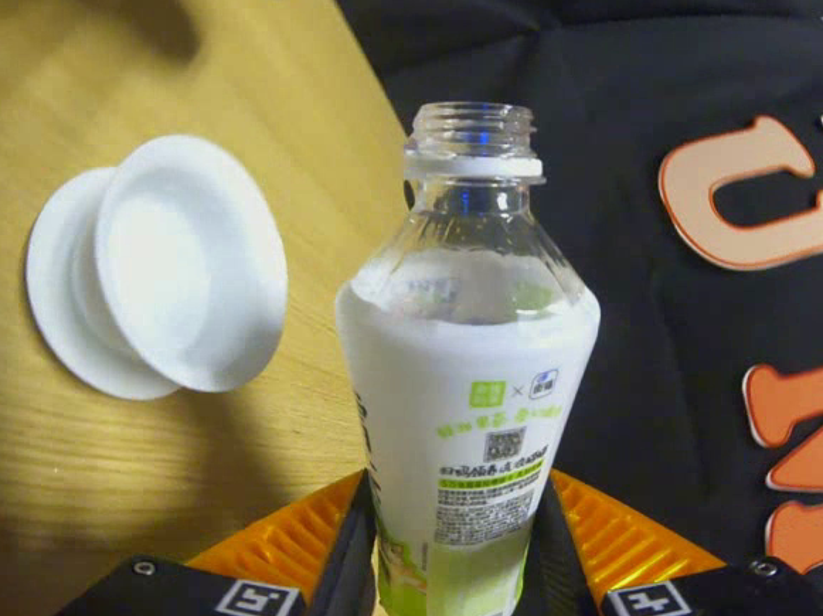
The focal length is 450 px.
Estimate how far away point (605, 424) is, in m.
0.50
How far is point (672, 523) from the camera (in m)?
0.41
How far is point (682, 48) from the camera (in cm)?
74.6
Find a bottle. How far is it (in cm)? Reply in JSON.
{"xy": [465, 306], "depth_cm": 8.2}
